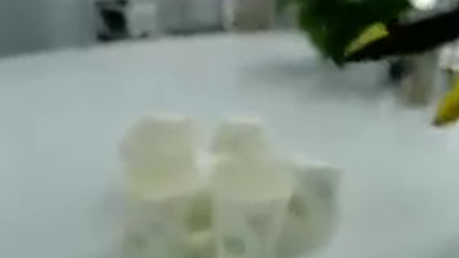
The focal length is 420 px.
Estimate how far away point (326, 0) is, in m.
0.810
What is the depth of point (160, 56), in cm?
105.7
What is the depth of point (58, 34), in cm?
107.3
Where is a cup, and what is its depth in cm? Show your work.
Position in the image: (251, 186)
Opposite edges: (213, 218), (284, 218)
Apparent size = 284 - 213 = 71 px
True size ≈ 5.5 cm
Depth = focal length * true size / apparent size = 420 * 5.5 / 71 = 32.5 cm
